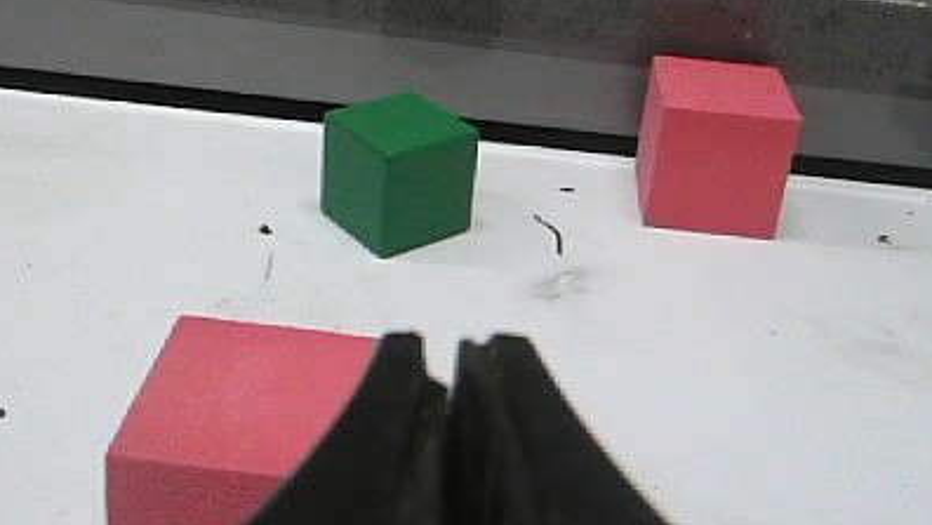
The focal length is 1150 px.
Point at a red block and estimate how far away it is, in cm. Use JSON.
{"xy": [719, 135], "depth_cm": 50.2}
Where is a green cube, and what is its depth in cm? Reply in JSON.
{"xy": [401, 158], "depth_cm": 46.5}
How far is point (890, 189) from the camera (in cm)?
58.1
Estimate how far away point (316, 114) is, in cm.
59.9
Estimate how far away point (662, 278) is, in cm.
48.7
